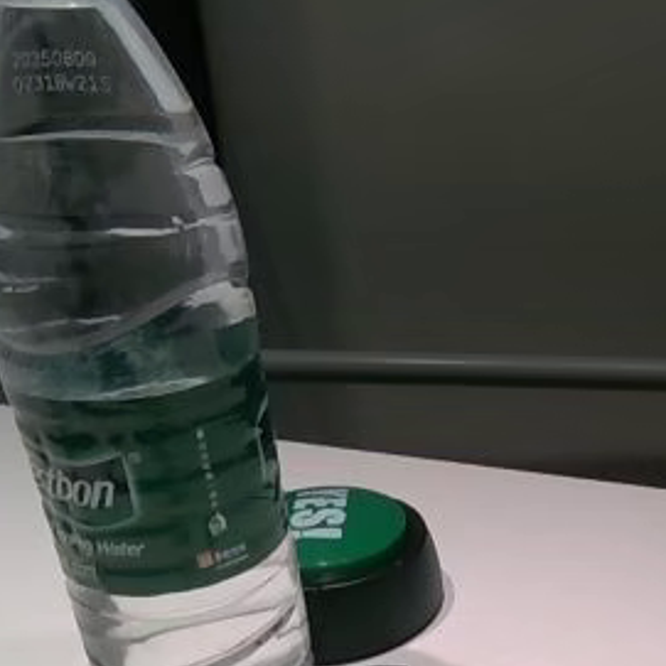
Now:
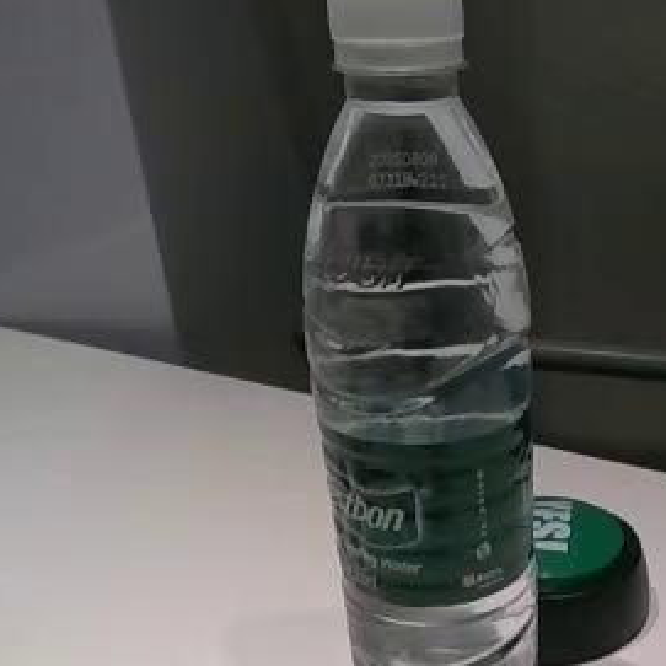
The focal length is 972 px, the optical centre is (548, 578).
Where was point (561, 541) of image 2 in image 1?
[335, 527]
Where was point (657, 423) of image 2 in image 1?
[474, 439]
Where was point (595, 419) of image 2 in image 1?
[411, 439]
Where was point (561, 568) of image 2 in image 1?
[335, 555]
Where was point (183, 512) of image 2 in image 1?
out of view
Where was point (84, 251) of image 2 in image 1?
out of view
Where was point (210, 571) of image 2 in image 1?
out of view
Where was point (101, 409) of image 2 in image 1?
out of view
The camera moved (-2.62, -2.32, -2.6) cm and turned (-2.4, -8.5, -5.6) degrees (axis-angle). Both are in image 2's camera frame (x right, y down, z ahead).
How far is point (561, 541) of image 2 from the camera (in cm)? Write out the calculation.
In image 1: (335, 527)
Lens distortion: small
Corrected for the turn = (335, 527) rotated by (2.4, 8.5, 5.6) degrees = (490, 474)
Disparity in x = 490 - 561 = -71 px
Pixels from centre = 490 - 548 = -58 px
Depth = (focal length · move right - pixels from centre · move ahead) / disparity = (972 · (-2.62) - (-58) · (-2.6)) / (-71) = (-2546.64 - 150.8) / (-71) = -2697.44 / (-71) = 38.0 cm
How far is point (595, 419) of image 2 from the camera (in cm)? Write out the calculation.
In image 1: (411, 439)
Lens distortion: small
Corrected for the turn = (411, 439) rotated by (2.4, 8.5, 5.6) degrees = (572, 393)
Disparity in y = 393 - 419 = -26 px
Pixels from centre = 393 - 578 = -185 px
Depth = (focal length · move down - pixels from centre · move ahead) / disparity = (972 · (-2.32) - (-185) · (-2.6)) / (-26) = (-2255.04 - 481) / (-26) = -2736.04 / (-26) = 105.2 cm
